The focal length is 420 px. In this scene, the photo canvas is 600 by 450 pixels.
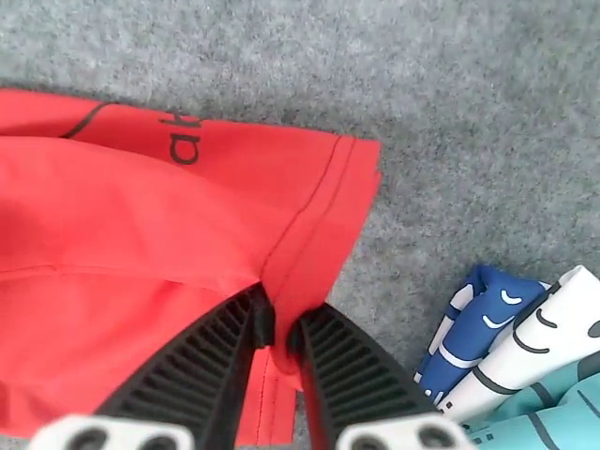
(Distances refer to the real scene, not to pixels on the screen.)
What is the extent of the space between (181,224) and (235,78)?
70 mm

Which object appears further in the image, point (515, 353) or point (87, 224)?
point (515, 353)

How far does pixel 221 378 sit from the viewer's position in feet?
0.301

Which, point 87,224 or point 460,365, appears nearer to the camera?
point 87,224

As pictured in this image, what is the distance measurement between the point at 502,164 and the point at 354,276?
9.0cm

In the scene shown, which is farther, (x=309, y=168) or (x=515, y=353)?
(x=515, y=353)

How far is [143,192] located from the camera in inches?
6.27

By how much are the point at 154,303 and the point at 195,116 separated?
0.083 metres

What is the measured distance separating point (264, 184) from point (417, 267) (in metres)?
0.095

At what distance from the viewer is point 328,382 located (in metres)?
0.094

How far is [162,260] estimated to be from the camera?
17.0 cm

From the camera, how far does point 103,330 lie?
0.583ft

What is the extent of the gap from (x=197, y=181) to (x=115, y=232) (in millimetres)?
40

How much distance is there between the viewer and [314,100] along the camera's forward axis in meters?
0.191

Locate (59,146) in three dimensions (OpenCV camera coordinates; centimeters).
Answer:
(-9.2, -2.9, 15.7)

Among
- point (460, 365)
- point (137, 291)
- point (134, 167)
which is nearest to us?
point (134, 167)

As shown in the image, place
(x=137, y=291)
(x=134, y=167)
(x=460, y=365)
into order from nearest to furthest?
(x=134, y=167), (x=137, y=291), (x=460, y=365)

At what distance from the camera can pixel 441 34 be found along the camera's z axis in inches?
7.40

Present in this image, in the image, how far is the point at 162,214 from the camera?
0.533 ft

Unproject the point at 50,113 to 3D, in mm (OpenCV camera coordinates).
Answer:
(-100, -43, 164)

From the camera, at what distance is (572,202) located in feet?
0.695

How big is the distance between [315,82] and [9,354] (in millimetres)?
173

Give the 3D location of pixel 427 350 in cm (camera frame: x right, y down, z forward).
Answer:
(6.2, 6.5, 22.1)
